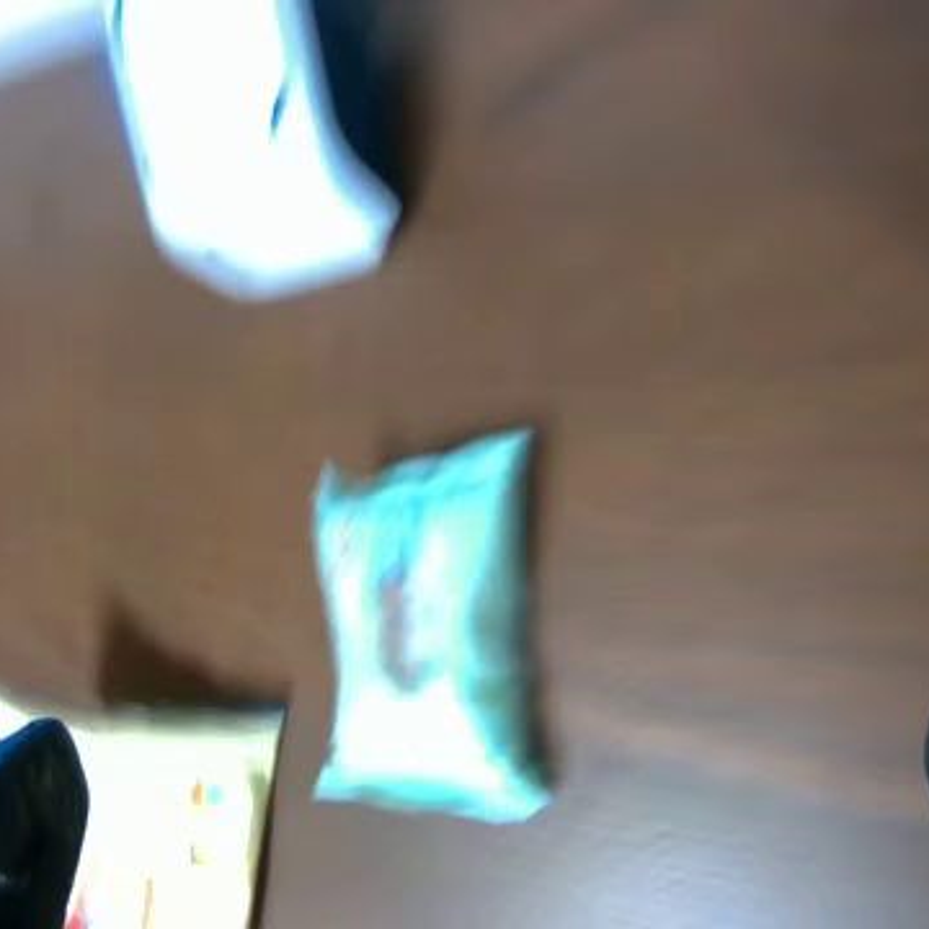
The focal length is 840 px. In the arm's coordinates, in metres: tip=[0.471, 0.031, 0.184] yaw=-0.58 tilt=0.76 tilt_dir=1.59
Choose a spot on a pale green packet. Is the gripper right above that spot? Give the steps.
Pale green packet: pixel (419, 530)
Where the gripper would land: (769, 670)
Offset right in the picture ≈ -0.113 m
Offset up in the picture ≈ 0.047 m
Picture right, in the arm's axes = (cos(yaw), sin(yaw)) = (cos(-0.58), sin(-0.58)) = (0.836, -0.548)
Picture up, in the arm's axes = (-sin(yaw), cos(yaw)) = (0.548, 0.836)
Move = offset right · picture right + offset up · picture up = -0.113 · (0.836, -0.548) + 0.047 · (0.548, 0.836) = (-0.069, 0.101) m
New position = tip + move = (0.471, 0.031) + (-0.069, 0.101) = (0.402, 0.132) m
Distance to move = √((-0.069)² + 0.101²) = 0.122 m
Lined up (within 0.02 m)? 0.122 ≥ 0.02, so no
